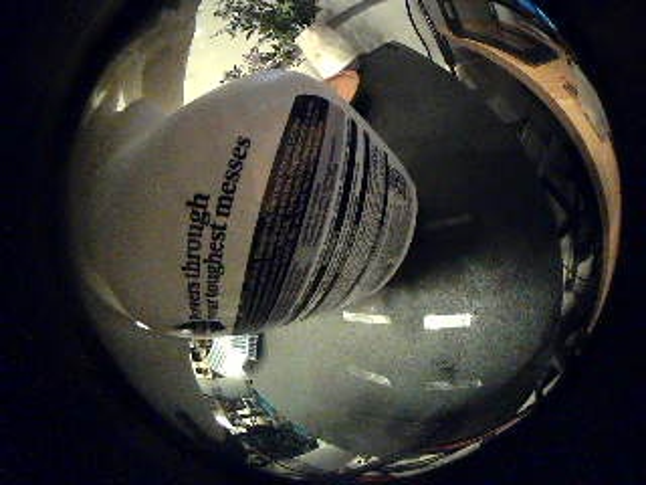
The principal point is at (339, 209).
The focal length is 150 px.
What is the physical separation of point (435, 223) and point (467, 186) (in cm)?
4.3

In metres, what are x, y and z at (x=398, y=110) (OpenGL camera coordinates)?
(0.074, 0.132, -0.181)

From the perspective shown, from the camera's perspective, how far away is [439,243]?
0.106 metres

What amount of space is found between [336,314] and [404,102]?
27.8 centimetres

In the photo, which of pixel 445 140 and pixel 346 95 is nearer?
pixel 445 140

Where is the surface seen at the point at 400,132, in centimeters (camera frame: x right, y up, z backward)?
(6.8, 8.9, -16.6)

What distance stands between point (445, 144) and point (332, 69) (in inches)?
12.12

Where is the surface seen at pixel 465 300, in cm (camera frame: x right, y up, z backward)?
(8.8, -6.9, -7.9)

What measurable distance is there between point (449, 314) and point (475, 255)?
0.157ft

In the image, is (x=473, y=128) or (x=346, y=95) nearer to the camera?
(x=473, y=128)

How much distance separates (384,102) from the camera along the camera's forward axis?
8.01 inches

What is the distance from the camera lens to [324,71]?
278 millimetres

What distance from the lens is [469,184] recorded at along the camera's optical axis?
10.4 centimetres

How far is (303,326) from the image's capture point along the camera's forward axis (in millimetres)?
152

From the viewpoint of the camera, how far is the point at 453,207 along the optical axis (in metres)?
0.108

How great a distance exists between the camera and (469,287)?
0.265ft

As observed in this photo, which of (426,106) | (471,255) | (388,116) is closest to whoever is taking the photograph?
(471,255)

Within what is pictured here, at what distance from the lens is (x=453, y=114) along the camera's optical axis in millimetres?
129

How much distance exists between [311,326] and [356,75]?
0.367 metres

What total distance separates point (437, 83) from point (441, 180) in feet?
0.521

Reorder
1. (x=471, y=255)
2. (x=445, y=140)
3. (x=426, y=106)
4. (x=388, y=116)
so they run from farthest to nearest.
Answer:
(x=388, y=116), (x=426, y=106), (x=445, y=140), (x=471, y=255)

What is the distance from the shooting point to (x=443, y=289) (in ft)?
0.302
